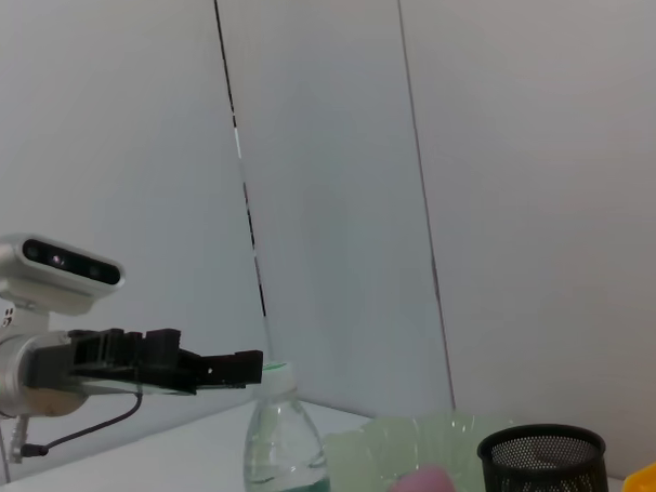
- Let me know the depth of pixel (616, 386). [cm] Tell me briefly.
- Measured from the camera, pixel (616, 386) is 58.8 cm away.
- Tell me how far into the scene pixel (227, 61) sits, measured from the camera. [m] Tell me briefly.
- The camera sees pixel (227, 61) at a depth of 1.049 m.
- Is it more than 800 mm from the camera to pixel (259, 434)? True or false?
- False.
